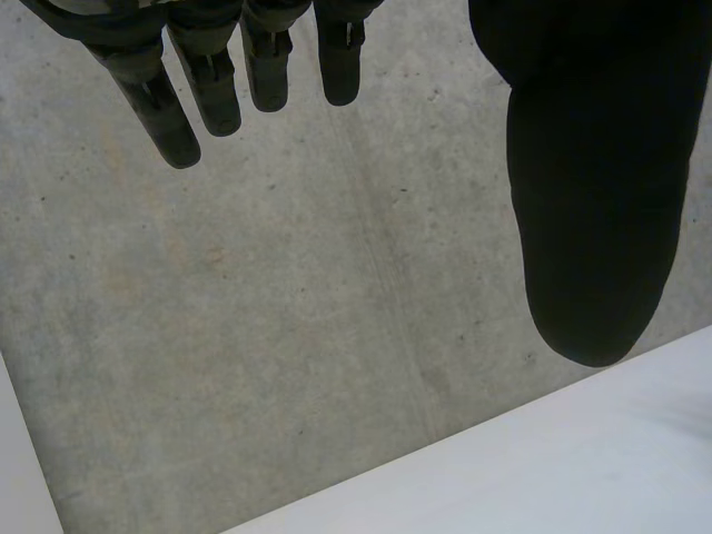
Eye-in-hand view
I need the actual distance from the spot at 484,108 to the spot at 27,144, not the on-screen one. [centimeters] Digits only.

73.0

I need the actual distance from the spot at 290,165 to the spot at 435,124, not the on-screen one. [centimeters] Digits only.

26.2

I need the actual distance from the spot at 681,425 to the spot at 694,307, not the on-screen one. [centimeters] Digits only.

40.0

Is the separation between the spot at 105,389 and the camera under 30 centimeters? True or false?

false

Quick one: depth of the spot at 435,124 in centimeters? Digits only.

75.6

distance from camera to the spot at 27,144 in centimeters? Digits only.

62.9

Estimate depth: the spot at 694,307. [centimeters] Digits only.

86.1

What depth would a depth sensor at the camera report for the spot at 290,165 in centimeters? Digits only.

70.4

